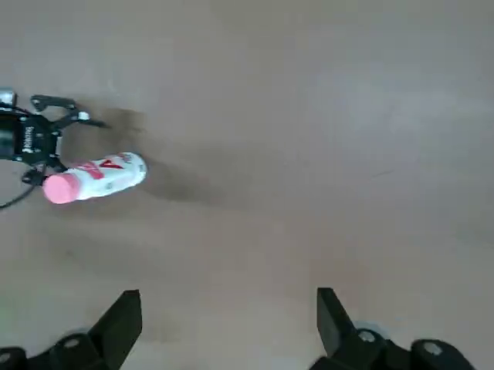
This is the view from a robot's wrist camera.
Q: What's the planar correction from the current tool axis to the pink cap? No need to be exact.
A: Left 230 millimetres, up 26 millimetres
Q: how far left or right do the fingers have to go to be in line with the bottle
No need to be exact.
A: Left 203 millimetres
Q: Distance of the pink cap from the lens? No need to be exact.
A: ~377 millimetres
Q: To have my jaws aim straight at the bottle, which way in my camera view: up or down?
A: Up
